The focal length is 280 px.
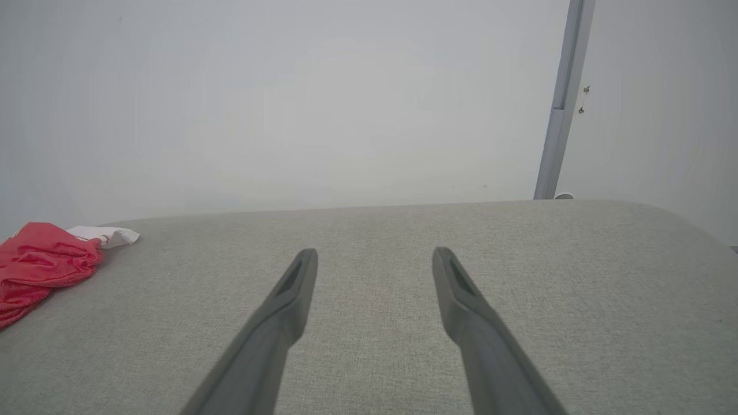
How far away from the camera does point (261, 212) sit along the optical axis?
495mm

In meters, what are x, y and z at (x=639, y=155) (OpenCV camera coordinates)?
(0.583, -0.110, 0.591)

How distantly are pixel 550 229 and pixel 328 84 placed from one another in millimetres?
437

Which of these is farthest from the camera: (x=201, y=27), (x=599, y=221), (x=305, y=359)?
(x=201, y=27)

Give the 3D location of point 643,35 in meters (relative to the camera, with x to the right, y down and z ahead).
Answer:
(0.498, -0.310, 0.486)

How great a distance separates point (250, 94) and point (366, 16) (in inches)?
10.26

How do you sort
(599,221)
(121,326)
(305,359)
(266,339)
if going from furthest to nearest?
1. (599,221)
2. (121,326)
3. (305,359)
4. (266,339)

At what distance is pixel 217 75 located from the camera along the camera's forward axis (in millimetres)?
537

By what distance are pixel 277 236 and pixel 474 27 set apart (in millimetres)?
466

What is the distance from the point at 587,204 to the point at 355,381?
0.412 m

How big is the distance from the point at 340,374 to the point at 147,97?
65.4 cm

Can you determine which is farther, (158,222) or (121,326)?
(158,222)

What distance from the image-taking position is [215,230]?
0.449m

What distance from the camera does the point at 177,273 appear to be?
0.355 m

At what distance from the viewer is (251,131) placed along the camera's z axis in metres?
0.589

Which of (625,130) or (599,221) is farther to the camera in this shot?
(625,130)

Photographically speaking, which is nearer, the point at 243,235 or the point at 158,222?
the point at 243,235

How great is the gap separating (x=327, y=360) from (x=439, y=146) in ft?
1.508

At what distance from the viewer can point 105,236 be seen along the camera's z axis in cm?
40.4

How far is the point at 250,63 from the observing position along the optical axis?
20.63 inches

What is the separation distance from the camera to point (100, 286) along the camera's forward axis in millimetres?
353

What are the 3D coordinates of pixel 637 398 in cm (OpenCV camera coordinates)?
(18.4, 13.1, 18.3)

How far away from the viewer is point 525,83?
1.661 feet
